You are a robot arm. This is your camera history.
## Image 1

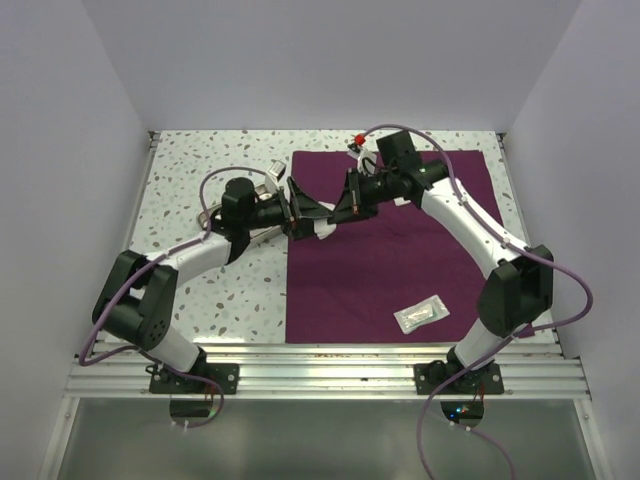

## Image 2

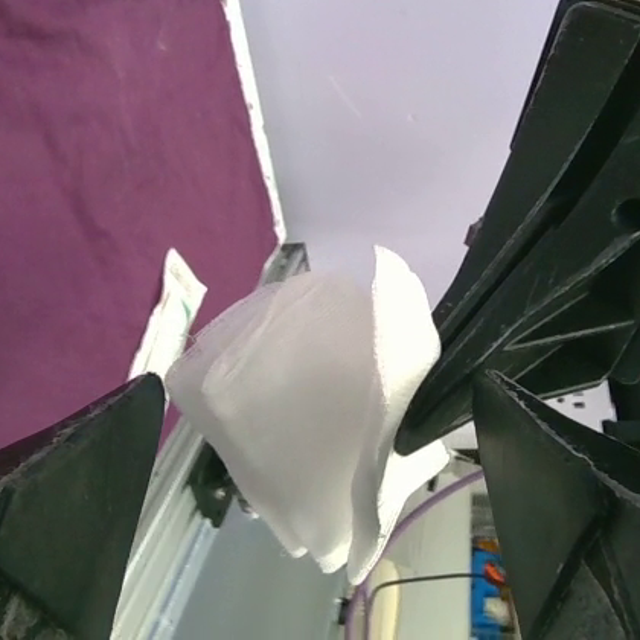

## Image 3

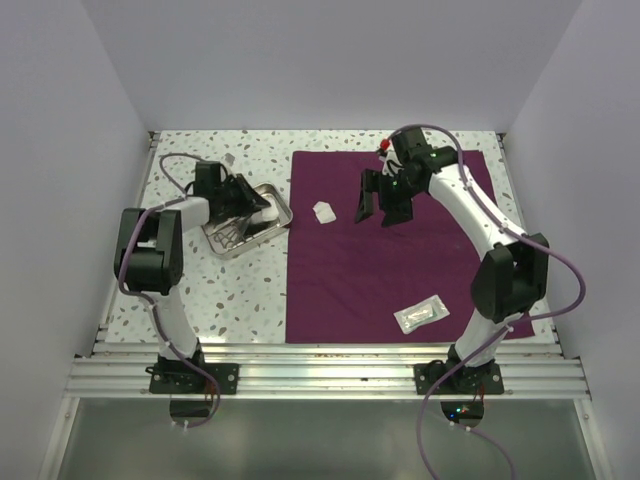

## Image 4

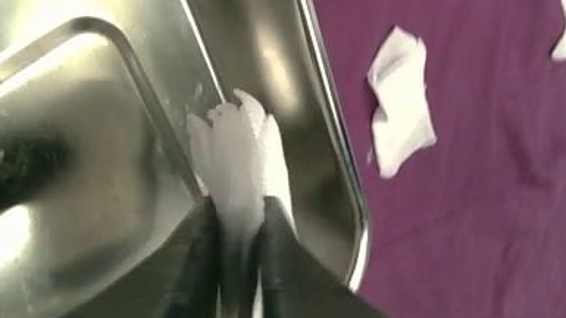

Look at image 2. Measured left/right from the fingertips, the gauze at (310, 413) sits 1 millimetre to the left.
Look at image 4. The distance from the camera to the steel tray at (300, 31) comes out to 159 millimetres.
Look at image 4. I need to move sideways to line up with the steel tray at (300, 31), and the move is 16 millimetres to the right.
